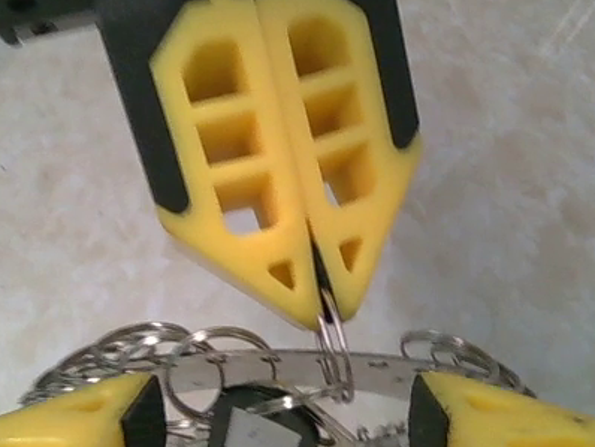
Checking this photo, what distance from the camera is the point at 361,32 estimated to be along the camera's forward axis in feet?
0.348

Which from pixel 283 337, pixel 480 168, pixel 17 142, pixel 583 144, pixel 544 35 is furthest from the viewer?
pixel 544 35

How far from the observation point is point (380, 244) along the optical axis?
0.372ft

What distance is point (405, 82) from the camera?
4.34 inches

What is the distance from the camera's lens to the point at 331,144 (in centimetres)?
10.7

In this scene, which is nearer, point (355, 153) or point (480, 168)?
point (355, 153)

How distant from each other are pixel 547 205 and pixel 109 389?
451mm

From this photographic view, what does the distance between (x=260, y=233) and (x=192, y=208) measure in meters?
0.013

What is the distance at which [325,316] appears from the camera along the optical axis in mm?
115

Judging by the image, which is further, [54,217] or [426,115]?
[426,115]

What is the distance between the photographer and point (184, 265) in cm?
38.4

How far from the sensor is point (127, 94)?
97 mm

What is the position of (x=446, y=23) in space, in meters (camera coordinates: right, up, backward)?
(0.146, 0.197, -0.567)

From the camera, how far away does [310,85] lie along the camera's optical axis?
0.105m

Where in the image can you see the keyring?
(256, 364)

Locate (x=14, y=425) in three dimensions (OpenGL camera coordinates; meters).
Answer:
(-0.035, -0.025, -0.074)

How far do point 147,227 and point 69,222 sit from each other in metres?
0.050

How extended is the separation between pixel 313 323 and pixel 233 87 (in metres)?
0.047
